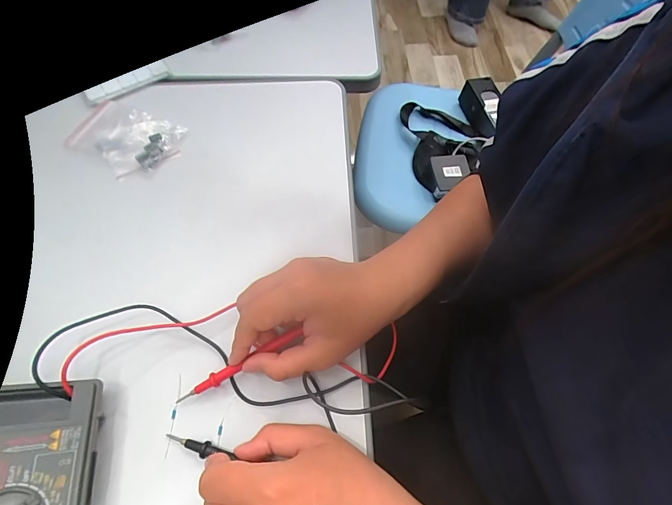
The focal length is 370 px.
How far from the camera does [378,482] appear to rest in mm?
211

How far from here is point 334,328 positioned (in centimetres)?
24.6

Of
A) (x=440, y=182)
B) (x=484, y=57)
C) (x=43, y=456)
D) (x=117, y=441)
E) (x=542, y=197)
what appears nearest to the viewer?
(x=542, y=197)

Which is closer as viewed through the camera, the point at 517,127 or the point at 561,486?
the point at 561,486

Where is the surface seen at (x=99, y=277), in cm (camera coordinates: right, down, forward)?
(-28.5, 3.1, 44.1)

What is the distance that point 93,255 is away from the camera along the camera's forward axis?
42.4 centimetres

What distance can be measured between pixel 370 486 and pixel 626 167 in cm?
20.9

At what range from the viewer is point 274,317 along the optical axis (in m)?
0.24

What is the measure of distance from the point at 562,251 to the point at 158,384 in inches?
11.50

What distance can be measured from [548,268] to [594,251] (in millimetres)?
26

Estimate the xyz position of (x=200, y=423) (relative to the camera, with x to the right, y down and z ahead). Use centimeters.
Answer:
(-9.9, 12.6, 26.9)

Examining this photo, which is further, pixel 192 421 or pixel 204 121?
pixel 204 121

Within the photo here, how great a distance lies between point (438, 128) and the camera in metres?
0.73

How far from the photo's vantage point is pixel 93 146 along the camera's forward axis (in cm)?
37.8

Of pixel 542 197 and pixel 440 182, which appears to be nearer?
pixel 542 197

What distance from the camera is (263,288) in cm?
25.2

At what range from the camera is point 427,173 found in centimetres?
67.0

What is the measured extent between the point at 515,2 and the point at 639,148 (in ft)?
3.90

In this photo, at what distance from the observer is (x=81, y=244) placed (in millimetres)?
415

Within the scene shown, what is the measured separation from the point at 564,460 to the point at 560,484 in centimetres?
1.8

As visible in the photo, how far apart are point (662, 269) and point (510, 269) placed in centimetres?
7.4

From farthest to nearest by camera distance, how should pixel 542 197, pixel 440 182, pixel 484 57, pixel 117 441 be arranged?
pixel 484 57 > pixel 440 182 > pixel 117 441 > pixel 542 197

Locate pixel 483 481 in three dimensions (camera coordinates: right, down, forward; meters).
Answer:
(0.135, 0.210, 0.335)
